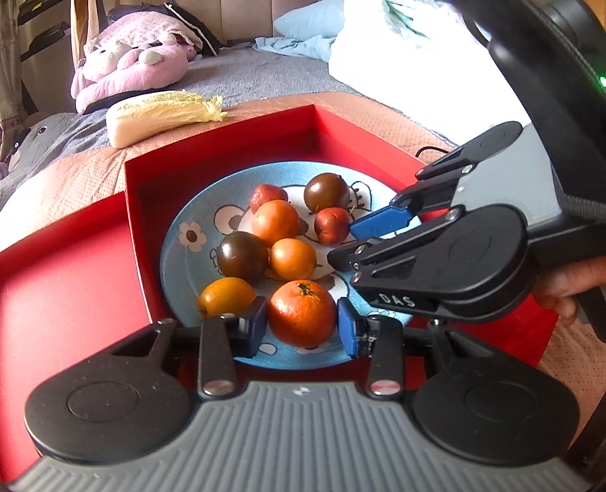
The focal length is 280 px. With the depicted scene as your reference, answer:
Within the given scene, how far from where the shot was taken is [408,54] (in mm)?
404

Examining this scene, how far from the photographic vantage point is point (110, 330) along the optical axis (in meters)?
0.18

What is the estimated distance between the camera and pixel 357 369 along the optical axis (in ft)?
0.54

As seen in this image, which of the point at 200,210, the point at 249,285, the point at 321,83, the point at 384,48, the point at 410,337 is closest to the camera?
the point at 410,337

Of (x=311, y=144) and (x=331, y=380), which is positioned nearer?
(x=331, y=380)

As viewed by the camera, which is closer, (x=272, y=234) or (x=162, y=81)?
(x=272, y=234)

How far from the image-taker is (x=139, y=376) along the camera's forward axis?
0.06 m

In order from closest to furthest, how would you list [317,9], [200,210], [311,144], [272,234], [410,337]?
[410,337]
[272,234]
[200,210]
[311,144]
[317,9]

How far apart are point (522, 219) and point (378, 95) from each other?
52.7cm

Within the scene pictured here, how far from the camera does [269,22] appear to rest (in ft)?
4.45

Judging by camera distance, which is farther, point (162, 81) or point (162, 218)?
point (162, 81)

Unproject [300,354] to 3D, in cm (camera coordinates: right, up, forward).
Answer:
(-0.1, -6.8, 15.7)

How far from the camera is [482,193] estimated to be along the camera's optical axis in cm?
10.2

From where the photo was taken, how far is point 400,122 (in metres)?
0.44

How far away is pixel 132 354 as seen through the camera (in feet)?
0.24

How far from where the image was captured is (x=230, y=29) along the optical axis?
4.354 feet

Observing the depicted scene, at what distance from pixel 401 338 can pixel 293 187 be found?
0.710 ft

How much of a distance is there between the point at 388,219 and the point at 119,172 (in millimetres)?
368

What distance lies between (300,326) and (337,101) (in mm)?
474

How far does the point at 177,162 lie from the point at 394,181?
22.5 centimetres

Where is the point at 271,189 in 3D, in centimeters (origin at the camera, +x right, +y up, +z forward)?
(-2.8, 4.3, 24.7)

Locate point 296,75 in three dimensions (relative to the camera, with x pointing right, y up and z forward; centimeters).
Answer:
(-1.9, 44.9, 68.7)

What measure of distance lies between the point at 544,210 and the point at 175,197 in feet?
0.98
